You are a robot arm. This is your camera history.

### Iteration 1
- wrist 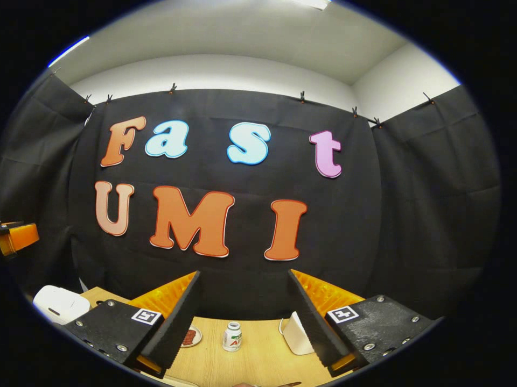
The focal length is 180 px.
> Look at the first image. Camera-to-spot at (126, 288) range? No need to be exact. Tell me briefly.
Close to 23 inches.

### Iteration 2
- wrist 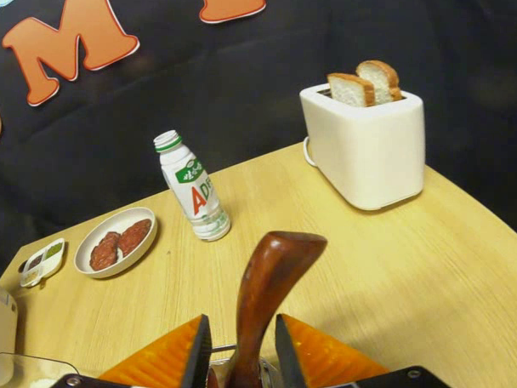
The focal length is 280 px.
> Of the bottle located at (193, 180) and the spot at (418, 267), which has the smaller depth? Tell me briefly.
Going with the spot at (418, 267).

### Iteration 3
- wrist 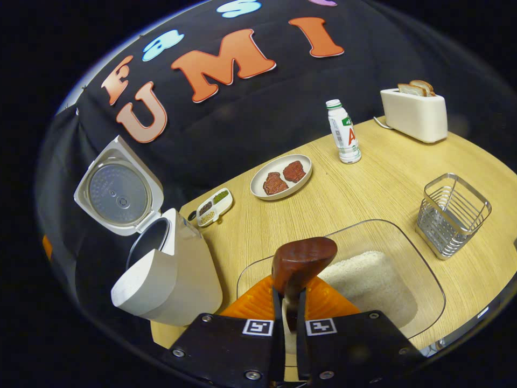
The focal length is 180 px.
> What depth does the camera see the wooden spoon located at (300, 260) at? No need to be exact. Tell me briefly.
Looks like 3 inches.

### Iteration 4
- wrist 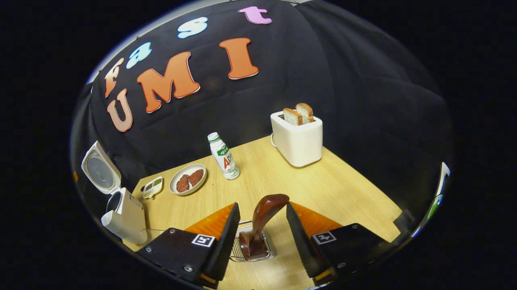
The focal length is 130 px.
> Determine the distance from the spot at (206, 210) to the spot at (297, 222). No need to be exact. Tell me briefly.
Just about 14 inches.
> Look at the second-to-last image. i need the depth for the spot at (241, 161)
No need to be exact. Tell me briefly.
Roughly 31 inches.
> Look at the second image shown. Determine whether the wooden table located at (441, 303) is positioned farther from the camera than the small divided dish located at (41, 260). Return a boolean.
false
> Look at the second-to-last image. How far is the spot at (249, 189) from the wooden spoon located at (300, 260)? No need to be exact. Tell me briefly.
Around 21 inches, point to point.
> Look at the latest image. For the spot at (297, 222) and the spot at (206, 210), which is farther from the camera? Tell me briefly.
The spot at (206, 210).
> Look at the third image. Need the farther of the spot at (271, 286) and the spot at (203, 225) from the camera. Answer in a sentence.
The spot at (203, 225) is deeper.
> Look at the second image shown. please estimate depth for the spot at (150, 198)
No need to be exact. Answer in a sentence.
The depth is 26 inches.
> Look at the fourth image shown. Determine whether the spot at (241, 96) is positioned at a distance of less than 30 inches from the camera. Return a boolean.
true
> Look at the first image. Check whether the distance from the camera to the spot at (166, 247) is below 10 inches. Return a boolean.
false
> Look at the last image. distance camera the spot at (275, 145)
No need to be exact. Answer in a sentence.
I'd estimate 22 inches.
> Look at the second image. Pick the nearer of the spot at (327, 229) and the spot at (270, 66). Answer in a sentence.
Pretty sure it's the spot at (327, 229).
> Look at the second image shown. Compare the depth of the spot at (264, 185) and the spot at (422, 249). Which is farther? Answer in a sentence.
The spot at (264, 185), it's more distant.
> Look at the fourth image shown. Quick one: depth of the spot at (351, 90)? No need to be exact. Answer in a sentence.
It's roughly 21 inches from the lens.
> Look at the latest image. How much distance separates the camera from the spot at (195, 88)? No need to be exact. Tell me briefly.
About 21 inches from the camera.
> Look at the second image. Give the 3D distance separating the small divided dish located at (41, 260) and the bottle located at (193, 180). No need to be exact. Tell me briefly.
About 22 inches apart.
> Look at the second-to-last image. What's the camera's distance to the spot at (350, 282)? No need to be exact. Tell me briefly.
Depth: 8 inches.
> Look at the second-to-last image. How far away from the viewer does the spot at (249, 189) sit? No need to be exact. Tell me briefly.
24 inches.
